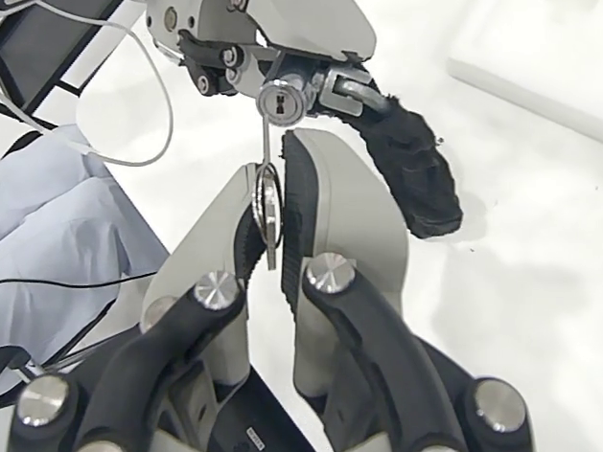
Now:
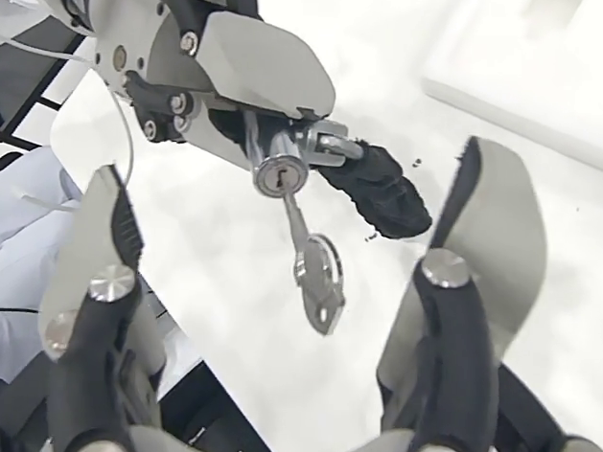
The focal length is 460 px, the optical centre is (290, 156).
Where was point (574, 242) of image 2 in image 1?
[592, 221]
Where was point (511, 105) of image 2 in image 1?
[534, 86]
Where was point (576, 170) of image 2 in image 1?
[596, 151]
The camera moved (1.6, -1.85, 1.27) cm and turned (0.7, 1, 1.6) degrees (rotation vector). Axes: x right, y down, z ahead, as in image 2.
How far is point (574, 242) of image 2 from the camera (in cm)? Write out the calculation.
In image 1: (592, 221)
Lens distortion: too large to triangulate
Depth ≈ 36.2 cm
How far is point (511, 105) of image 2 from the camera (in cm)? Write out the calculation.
In image 1: (534, 86)
Lens distortion: too large to triangulate
Depth ≈ 37.5 cm
